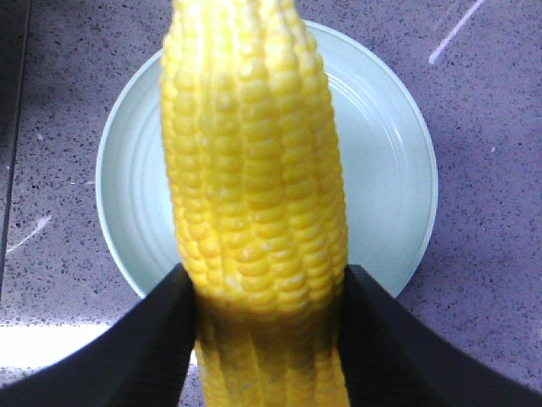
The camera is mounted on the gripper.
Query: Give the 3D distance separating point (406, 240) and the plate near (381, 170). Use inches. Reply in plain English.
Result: distance from point (406, 240) to the plate near (381, 170) is roughly 1.8 in
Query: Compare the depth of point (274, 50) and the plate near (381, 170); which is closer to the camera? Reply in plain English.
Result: Between the plate near (381, 170) and point (274, 50), the nearer to the camera turns out to be point (274, 50).
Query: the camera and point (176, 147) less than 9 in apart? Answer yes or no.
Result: yes
